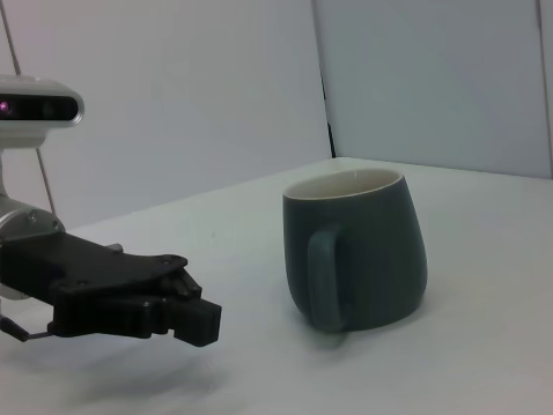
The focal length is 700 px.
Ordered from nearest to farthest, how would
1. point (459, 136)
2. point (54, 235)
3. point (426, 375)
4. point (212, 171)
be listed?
point (426, 375) → point (54, 235) → point (459, 136) → point (212, 171)

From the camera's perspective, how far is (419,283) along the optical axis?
45.6 cm

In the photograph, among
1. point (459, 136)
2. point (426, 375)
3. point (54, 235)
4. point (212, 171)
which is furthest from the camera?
point (212, 171)

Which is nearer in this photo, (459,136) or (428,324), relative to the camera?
(428,324)

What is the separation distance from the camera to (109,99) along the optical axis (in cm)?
87.0

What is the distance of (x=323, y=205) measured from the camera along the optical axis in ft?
1.433

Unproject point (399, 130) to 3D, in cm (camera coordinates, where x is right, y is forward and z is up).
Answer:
(16.0, 90.4, 10.1)

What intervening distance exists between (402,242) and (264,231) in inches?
11.43

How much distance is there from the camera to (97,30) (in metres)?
0.850

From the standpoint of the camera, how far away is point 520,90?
72.2 cm

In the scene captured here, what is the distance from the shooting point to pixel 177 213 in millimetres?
869

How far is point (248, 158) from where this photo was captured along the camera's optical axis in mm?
981

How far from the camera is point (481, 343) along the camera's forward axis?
0.400 m

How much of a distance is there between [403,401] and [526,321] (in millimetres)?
111

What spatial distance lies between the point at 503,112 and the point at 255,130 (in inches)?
14.14

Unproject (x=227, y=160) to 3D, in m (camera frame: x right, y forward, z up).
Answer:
(-0.067, 0.964, 0.065)

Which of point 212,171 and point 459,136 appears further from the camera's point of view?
point 212,171

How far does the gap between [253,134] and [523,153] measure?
0.382 meters

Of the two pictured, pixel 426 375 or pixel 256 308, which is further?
pixel 256 308

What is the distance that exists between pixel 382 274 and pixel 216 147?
548 mm

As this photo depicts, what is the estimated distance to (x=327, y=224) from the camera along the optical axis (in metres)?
0.436

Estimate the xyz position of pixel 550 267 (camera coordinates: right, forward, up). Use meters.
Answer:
(0.195, 0.495, -0.043)
